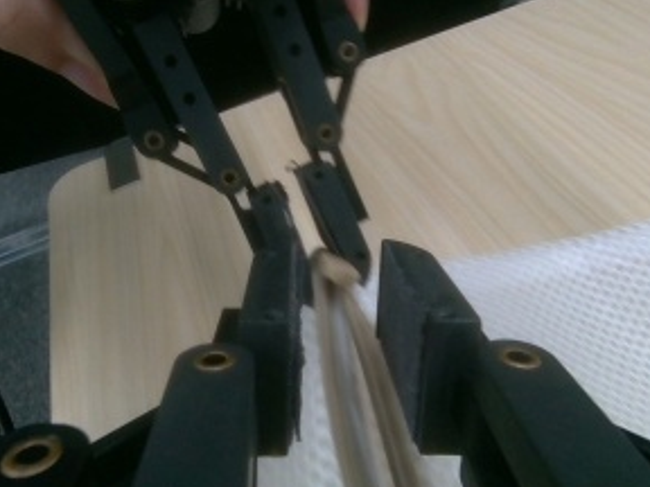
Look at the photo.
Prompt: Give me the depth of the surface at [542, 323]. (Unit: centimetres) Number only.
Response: 21

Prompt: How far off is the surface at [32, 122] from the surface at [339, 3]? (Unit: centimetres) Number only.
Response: 120

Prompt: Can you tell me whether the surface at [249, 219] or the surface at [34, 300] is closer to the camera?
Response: surface at [249, 219]

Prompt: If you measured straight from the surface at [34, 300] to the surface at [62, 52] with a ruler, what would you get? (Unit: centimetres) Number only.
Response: 115

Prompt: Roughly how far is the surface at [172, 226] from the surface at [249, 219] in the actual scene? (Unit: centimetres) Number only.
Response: 14

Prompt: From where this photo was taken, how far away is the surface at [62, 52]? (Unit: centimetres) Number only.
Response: 13

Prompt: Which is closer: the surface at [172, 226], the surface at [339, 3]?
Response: surface at [339, 3]

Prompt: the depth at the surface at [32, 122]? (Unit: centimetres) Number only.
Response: 109

